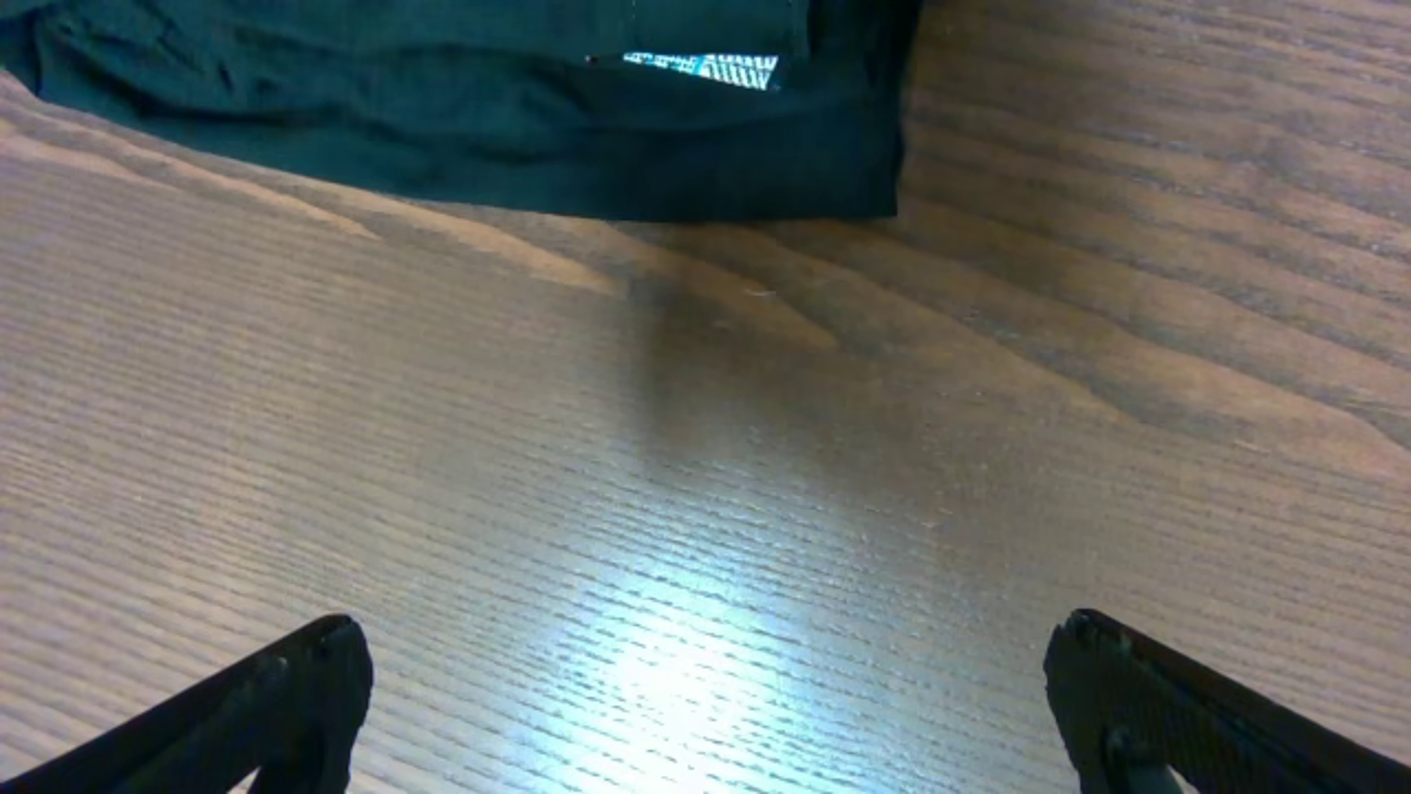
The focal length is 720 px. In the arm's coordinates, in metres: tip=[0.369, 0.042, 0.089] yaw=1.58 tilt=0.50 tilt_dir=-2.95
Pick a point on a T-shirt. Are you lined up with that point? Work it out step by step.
T-shirt: at (600, 109)
Going straight down, the gripper lands at: (744, 536)
Gap right in the picture ≈ -0.036 m
Gap up in the picture ≈ 0.112 m
Picture right, in the arm's axes = (cos(yaw), sin(yaw)) = (cos(1.58), sin(1.58)) = (-0.009, 1.000)
Picture up, in the arm's axes = (-sin(yaw), cos(yaw)) = (-1.000, -0.009)
Move = gap right × picture right + gap up × picture up = -0.036 × (-0.009, 1.000) + 0.112 × (-1.000, -0.009) = (-0.112, -0.037) m
Goal = tip + move = (0.369, 0.042) + (-0.112, -0.037) = (0.257, 0.005) m
Distance to move = √((-0.112)² + (-0.037)²) = 0.118 m
Lined up (within 0.02 m)? 0.118 ≥ 0.02, so no
